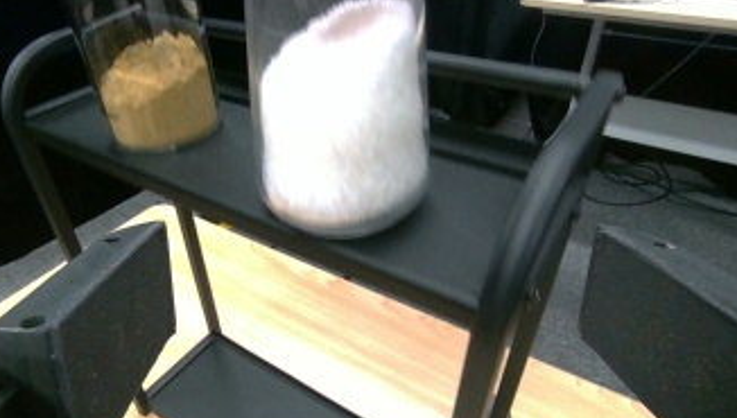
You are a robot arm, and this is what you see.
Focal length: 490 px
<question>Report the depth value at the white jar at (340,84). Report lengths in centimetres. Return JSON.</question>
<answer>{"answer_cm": 16.8}</answer>
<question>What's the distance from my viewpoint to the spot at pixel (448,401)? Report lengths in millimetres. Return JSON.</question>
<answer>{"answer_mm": 445}</answer>
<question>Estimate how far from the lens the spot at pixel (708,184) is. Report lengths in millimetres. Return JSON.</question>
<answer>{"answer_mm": 1891}</answer>
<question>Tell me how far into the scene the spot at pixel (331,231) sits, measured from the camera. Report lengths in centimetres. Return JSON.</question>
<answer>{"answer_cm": 18.9}</answer>
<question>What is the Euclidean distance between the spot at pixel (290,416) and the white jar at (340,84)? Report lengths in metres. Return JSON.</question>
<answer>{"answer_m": 0.345}</answer>
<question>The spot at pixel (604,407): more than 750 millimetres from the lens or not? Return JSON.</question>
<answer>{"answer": false}</answer>
